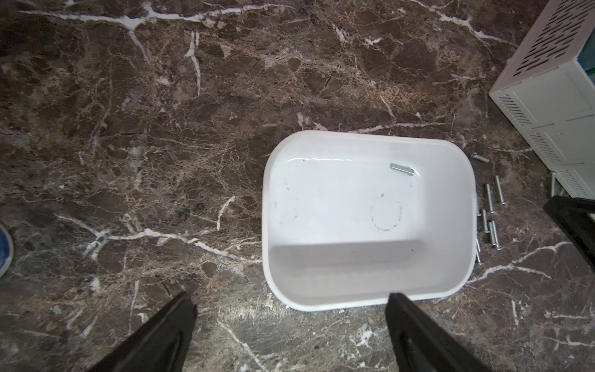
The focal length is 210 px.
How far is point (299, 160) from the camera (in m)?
0.266
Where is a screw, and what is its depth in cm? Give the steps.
Position in the image: (496, 179)
Endpoints: (495, 176), (502, 204)
Size in the image = √((502 - 495)² + (204 - 176)²) = 29 px
Real size ≈ 4.3 cm
Depth = focal length · real size / size in the image = 210 · 4.3 / 29 = 31.1 cm
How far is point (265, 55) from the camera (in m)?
0.262
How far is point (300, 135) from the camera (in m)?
0.200
